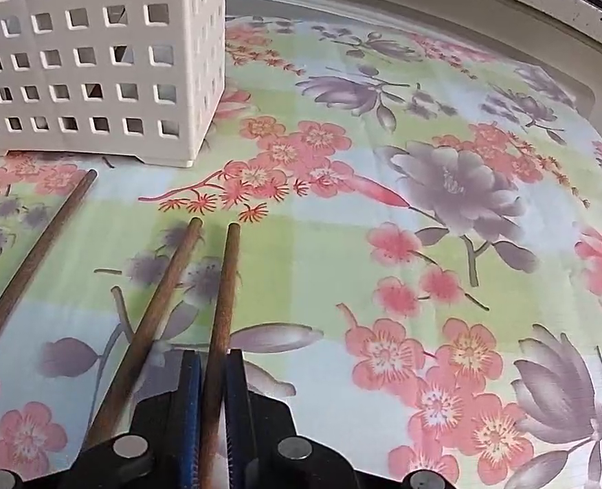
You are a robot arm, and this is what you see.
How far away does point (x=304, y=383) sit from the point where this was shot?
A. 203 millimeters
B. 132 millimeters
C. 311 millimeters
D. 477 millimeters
B.
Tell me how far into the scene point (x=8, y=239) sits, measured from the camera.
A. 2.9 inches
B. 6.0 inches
B.
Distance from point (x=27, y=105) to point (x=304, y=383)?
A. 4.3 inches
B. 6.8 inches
B.
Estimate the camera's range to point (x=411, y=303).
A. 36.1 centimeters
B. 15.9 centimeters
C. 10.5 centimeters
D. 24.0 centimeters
B.
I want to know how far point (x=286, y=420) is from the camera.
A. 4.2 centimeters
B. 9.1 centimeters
B.
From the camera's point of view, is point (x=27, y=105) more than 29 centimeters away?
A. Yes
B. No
B.
